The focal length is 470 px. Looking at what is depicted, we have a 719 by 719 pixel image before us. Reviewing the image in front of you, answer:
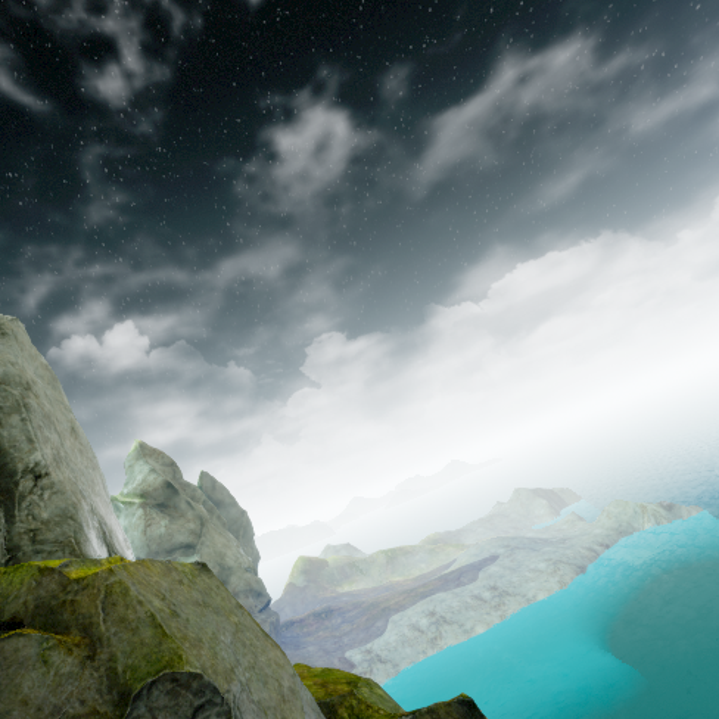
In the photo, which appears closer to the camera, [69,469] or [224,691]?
[224,691]

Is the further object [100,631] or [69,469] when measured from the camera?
[69,469]

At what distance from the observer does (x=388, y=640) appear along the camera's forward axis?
152ft

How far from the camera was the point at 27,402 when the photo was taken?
1135 cm

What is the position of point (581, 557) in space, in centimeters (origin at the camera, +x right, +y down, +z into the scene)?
(2523, 2292, 5322)

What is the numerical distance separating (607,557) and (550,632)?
1679 cm

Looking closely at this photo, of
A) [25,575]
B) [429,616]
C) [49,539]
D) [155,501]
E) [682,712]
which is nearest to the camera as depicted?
[25,575]

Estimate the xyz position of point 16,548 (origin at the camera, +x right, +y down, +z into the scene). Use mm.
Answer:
(-7085, 3960, 9308)

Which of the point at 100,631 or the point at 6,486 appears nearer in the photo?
the point at 100,631

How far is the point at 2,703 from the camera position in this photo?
5604mm

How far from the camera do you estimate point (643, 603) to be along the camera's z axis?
49740 mm

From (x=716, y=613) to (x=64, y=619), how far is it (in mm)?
62891

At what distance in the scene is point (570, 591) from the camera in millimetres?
47622

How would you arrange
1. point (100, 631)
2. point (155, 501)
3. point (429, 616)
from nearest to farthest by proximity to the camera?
1. point (100, 631)
2. point (429, 616)
3. point (155, 501)

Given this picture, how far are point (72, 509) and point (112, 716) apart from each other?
6208mm

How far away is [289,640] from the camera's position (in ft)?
167

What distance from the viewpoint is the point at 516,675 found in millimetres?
37099

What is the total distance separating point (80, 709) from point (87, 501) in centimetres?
686

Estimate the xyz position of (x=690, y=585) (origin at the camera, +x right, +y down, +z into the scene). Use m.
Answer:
(36.70, 25.46, 52.02)

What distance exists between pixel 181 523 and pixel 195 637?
51.8m

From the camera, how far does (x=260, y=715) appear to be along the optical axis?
287 inches

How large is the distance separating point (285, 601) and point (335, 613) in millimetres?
15682

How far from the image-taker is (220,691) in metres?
6.80
